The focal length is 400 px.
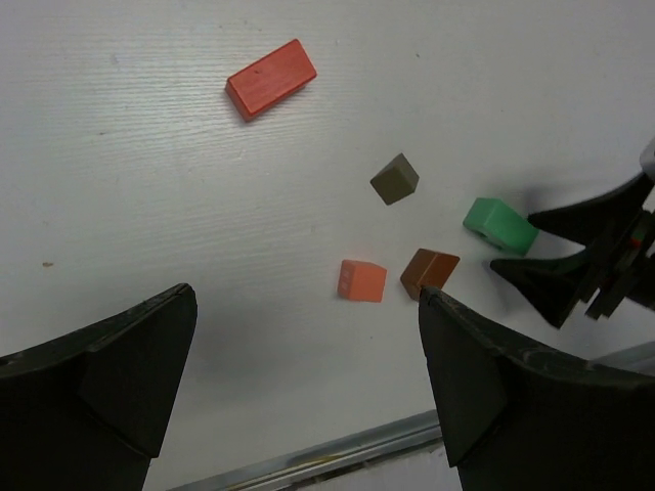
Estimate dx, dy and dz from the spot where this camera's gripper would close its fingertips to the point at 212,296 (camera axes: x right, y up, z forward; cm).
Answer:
(-8.2, -2.1, 17.6)

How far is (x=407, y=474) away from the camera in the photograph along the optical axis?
1.341ft

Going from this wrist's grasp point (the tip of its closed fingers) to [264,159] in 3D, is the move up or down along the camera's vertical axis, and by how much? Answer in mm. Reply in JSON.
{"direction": "up", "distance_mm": 89}

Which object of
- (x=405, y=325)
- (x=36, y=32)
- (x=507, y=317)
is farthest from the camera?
(x=507, y=317)

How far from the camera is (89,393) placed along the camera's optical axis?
0.269 feet

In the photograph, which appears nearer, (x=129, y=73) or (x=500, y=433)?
(x=500, y=433)

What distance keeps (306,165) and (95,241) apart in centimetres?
17.1

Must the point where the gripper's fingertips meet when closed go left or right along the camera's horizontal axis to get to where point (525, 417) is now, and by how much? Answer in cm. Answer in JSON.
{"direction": "right", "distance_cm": 4.2}

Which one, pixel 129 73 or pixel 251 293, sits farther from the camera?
pixel 251 293

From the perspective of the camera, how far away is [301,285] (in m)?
0.346

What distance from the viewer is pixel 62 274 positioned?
291 mm

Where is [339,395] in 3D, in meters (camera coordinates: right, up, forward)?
(0.018, -0.136, 0.374)

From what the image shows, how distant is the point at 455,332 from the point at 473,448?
0.028m

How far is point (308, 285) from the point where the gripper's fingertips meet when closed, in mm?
199

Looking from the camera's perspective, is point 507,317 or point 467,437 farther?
point 507,317

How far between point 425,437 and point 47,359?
16.18 inches

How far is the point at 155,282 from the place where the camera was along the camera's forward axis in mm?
310

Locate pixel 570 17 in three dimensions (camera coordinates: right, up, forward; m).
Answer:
(0.242, 0.223, 0.383)

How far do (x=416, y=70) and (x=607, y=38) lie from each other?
220 mm

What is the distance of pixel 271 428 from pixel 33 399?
0.323 metres

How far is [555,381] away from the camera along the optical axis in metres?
0.063

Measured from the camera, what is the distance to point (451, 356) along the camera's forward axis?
0.111 metres

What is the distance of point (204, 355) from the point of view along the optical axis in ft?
1.085

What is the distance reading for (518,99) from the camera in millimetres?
381

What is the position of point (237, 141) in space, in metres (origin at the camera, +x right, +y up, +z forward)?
(-0.064, 0.084, 0.312)

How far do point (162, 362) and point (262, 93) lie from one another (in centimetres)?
21.9

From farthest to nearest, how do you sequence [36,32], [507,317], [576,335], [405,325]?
[576,335] → [507,317] → [405,325] → [36,32]
